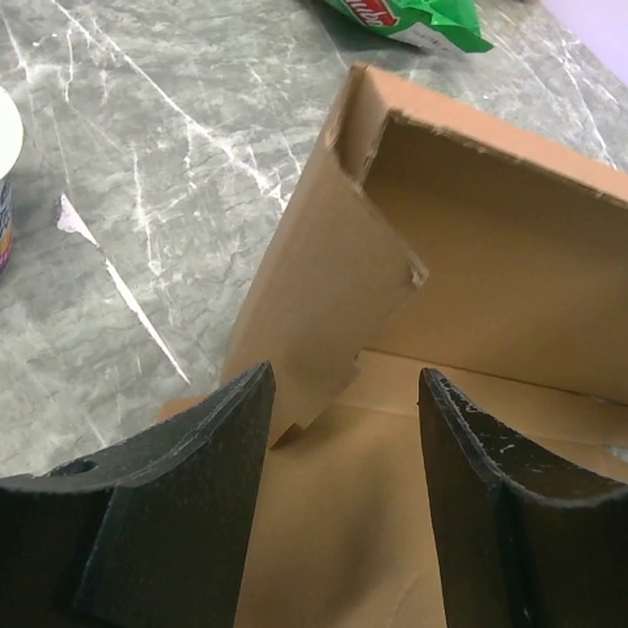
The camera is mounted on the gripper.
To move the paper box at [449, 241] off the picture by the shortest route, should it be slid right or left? right
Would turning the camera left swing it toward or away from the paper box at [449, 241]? away from
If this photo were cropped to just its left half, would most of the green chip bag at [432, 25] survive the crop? no
